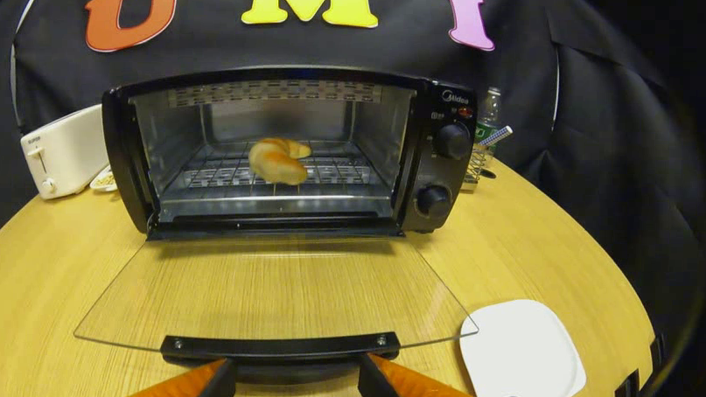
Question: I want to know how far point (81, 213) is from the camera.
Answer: Estimated at 266 millimeters.

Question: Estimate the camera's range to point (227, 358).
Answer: 119 millimeters or so.

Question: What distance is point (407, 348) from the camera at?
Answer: About 176 millimeters.

